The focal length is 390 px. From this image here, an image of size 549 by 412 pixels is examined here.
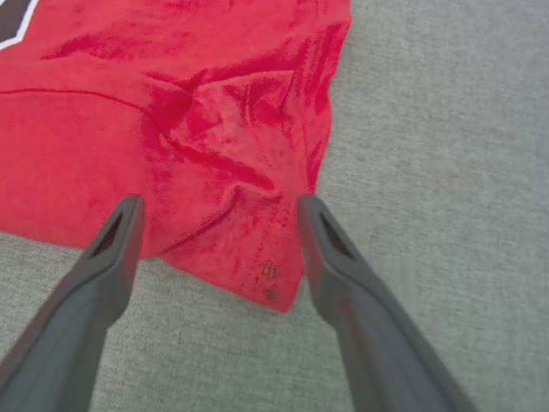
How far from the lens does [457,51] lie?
202 mm

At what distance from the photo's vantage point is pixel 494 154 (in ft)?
0.61

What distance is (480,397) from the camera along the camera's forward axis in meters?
0.15

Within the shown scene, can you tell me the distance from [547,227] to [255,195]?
128 millimetres

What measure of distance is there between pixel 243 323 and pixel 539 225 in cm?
13.3

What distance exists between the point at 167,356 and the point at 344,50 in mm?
156

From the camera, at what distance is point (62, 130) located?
0.13 meters

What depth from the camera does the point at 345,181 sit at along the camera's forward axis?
0.540ft

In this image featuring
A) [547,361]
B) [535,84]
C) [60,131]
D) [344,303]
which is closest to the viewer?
[344,303]

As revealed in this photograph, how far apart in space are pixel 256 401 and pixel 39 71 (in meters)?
0.15

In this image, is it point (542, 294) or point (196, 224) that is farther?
point (542, 294)

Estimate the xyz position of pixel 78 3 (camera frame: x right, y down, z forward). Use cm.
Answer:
(-9.0, -9.4, 16.1)

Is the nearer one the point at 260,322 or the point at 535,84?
the point at 260,322

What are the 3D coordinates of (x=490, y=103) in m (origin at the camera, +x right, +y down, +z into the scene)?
(0.101, -0.049, 0.195)

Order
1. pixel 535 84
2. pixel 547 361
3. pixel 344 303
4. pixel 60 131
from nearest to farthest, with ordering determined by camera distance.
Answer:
pixel 344 303 < pixel 60 131 < pixel 547 361 < pixel 535 84

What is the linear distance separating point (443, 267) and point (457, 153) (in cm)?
5.3

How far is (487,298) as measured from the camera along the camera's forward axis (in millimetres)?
164

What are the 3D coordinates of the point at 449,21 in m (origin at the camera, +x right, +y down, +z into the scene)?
(0.091, -0.097, 0.210)

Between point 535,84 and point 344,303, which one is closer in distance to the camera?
point 344,303

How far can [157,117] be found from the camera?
14.2cm

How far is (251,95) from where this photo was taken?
0.15 m

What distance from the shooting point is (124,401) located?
129mm

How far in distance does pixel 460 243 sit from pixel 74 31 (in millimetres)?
186
